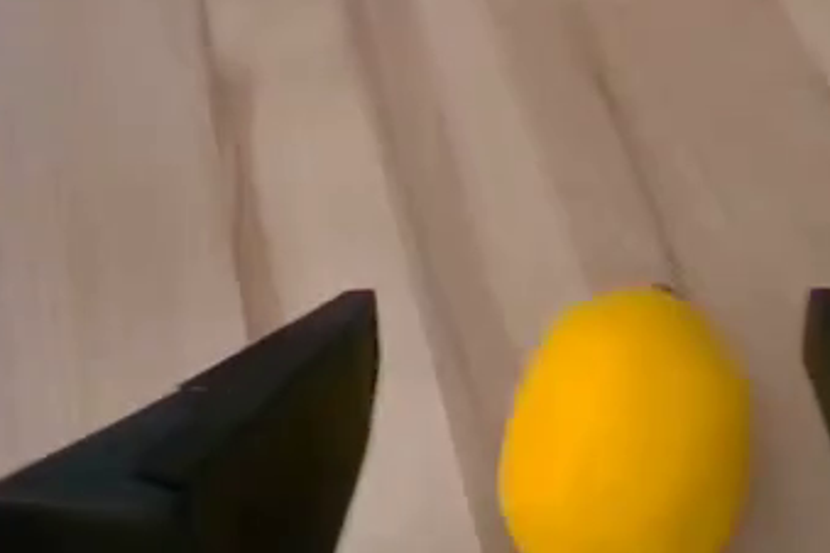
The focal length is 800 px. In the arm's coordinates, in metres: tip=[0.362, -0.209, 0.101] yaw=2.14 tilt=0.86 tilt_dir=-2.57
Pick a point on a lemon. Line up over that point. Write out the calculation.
Lemon: at (625, 446)
Where the gripper would land: (574, 434)
Offset right in the picture ≈ 0.009 m
Offset up in the picture ≈ -0.002 m
Picture right, in the arm's axes = (cos(yaw), sin(yaw)) = (cos(2.14), sin(2.14)) = (-0.539, 0.842)
Picture up, in the arm's axes = (-sin(yaw), cos(yaw)) = (-0.842, -0.539)
Move = offset right * picture right + offset up * picture up = 0.009 * (-0.539, 0.842) + (-0.002) * (-0.842, -0.539) = (-0.003, 0.009) m
New position = tip + move = (0.362, -0.209) + (-0.003, 0.009) = (0.359, -0.200) m
Distance to move = sqrt((-0.003)^2 + 0.009^2) = 0.009 m
Lined up to begin with (within 0.02 m)? 0.009 < 0.02, so yes
